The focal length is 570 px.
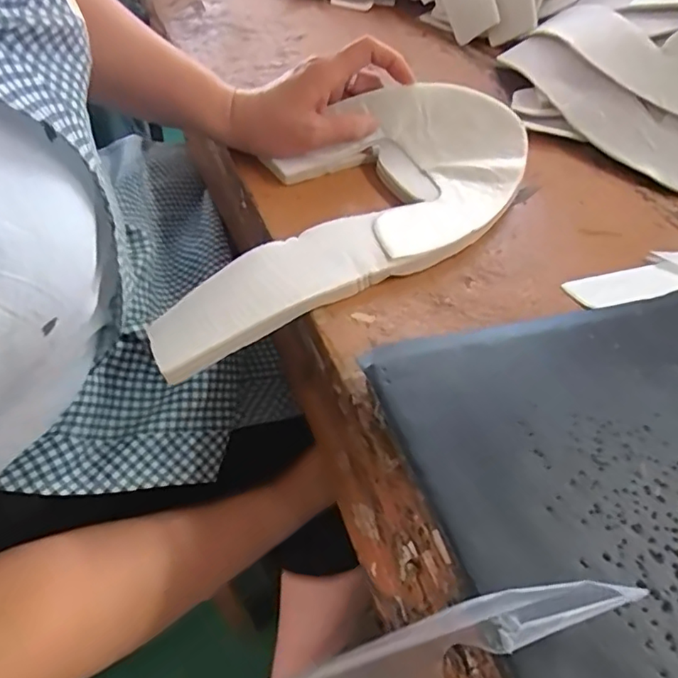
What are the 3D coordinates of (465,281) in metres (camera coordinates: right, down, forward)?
(0.087, -0.040, 0.394)

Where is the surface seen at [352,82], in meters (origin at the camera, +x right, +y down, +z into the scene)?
(0.011, -0.207, 0.459)

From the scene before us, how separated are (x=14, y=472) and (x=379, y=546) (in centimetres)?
21.8

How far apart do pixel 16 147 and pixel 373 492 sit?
0.785 ft

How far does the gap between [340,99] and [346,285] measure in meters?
0.193

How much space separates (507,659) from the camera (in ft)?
0.710

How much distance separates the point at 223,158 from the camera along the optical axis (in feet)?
1.665

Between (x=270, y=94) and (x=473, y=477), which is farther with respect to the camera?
(x=270, y=94)

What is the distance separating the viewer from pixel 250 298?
351 millimetres

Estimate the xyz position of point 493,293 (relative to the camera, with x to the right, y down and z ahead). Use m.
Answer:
(0.106, -0.031, 0.389)

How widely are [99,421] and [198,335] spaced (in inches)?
3.56

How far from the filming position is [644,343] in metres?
0.343

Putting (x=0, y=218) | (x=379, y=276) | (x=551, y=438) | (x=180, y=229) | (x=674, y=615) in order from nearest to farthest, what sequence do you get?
1. (x=0, y=218)
2. (x=674, y=615)
3. (x=551, y=438)
4. (x=379, y=276)
5. (x=180, y=229)

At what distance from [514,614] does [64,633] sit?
0.776 feet

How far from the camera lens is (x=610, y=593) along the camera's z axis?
0.206 m

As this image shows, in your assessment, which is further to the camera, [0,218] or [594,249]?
[594,249]

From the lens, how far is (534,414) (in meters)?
0.297

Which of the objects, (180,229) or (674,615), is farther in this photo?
(180,229)

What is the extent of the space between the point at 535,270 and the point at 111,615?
13.81 inches

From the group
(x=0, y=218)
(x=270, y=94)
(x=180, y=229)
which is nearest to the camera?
(x=0, y=218)

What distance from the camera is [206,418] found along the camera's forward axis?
15.61 inches

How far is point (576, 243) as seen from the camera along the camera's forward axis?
1.470 feet

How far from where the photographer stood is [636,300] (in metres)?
0.370
